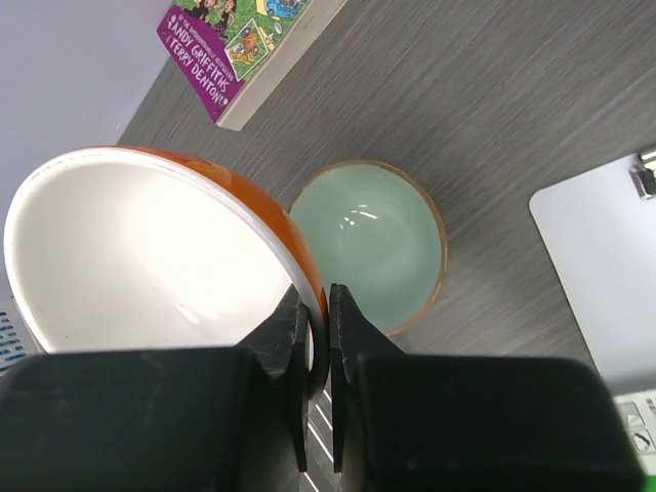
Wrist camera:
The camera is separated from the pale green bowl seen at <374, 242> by 29.0 cm.
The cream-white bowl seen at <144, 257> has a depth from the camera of 16.2 cm.
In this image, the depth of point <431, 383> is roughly 3.3 cm.
